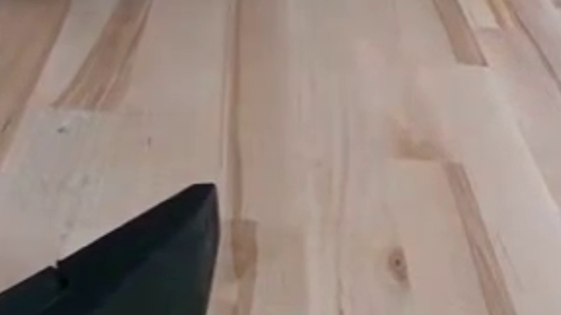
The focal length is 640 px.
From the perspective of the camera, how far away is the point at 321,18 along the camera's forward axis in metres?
0.421

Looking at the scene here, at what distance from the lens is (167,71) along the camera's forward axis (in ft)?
1.163

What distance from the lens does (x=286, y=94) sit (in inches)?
13.93

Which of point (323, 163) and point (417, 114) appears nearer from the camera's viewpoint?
point (323, 163)

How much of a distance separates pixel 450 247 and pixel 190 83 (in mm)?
161

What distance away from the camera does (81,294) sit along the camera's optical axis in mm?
73

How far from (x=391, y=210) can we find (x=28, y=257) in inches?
6.08

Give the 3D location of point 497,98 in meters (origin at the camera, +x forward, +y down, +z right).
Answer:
(0.379, -0.036, 0.133)

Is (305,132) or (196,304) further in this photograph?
(305,132)

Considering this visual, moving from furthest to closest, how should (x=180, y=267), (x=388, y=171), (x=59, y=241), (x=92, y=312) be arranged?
(x=388, y=171)
(x=59, y=241)
(x=180, y=267)
(x=92, y=312)

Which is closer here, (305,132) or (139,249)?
(139,249)

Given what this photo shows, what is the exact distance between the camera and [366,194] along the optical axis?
0.307 metres

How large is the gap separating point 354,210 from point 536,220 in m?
0.092

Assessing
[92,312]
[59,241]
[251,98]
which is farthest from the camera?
[251,98]

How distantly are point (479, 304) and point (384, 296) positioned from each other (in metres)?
0.042

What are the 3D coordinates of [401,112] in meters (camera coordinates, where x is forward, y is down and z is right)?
(0.356, -0.025, 0.069)

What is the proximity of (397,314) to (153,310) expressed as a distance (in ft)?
0.630

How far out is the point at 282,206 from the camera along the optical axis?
294 mm

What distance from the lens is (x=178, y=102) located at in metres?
0.338

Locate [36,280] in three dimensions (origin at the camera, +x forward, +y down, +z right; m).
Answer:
(0.077, 0.014, -0.027)

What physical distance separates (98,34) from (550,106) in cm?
27.3

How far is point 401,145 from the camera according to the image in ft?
1.101

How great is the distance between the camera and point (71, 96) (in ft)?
1.081
